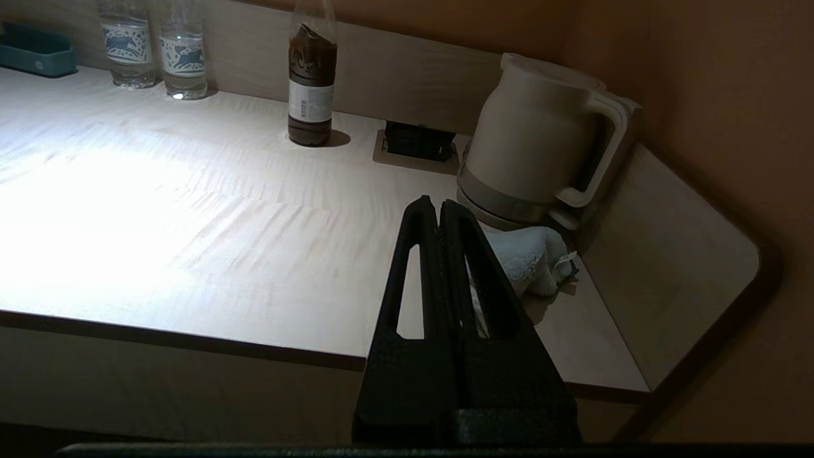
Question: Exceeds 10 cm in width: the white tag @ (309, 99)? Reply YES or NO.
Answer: NO

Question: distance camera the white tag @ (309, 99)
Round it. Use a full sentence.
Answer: The range from the camera to the white tag @ (309, 99) is 57 cm.

